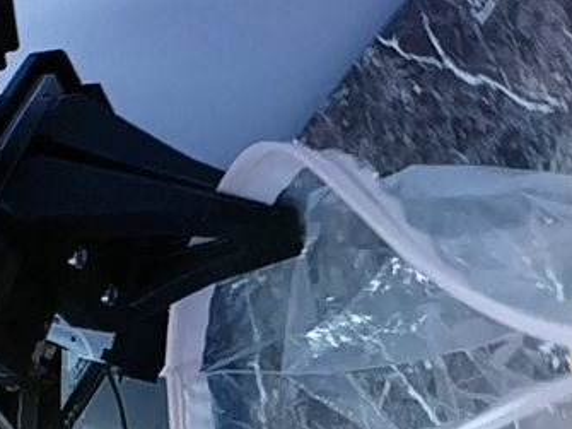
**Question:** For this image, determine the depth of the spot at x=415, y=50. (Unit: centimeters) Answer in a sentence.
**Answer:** From where the picture was taken, the spot at x=415, y=50 is about 57 centimeters away.

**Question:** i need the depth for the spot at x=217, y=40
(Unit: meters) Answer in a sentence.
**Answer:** Along the camera's viewing axis, the spot at x=217, y=40 is 0.65 meters out.

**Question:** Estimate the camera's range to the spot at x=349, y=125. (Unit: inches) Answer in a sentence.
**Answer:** Measured from the camera, the spot at x=349, y=125 is 24 inches away.

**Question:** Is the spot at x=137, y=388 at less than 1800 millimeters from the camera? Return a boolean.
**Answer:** True

